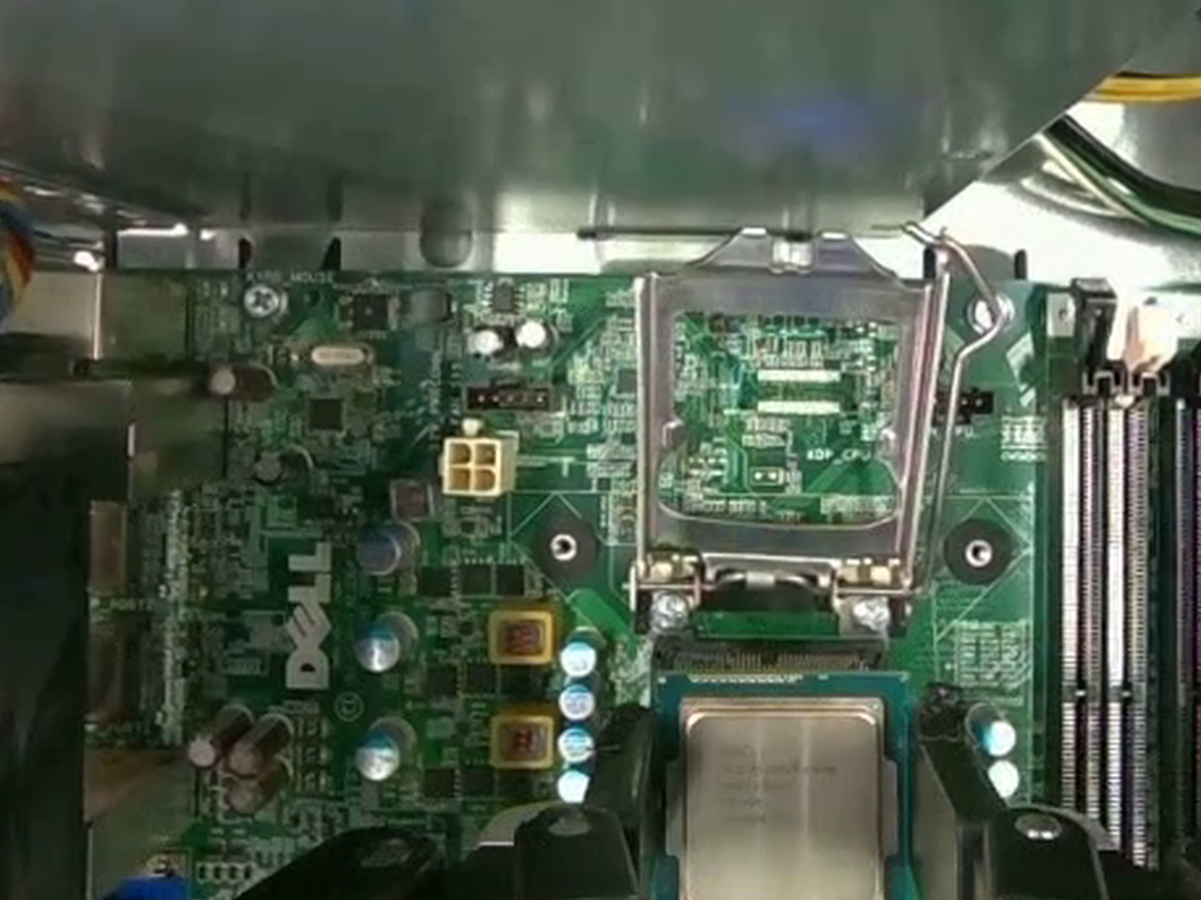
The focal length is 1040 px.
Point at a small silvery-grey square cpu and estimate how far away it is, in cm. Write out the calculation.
Position in the image: (780, 770)
Edge pixels: (685, 808), (879, 808)
Span in the image = 879 − 685 = 194 px
Actual span ≈ 2.8 cm
Depth = focal length × actual span / span in the image = 1040 × 2.8 / 194 = 15.0 cm
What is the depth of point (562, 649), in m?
0.184
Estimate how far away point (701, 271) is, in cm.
16.1
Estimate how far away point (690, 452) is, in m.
0.189
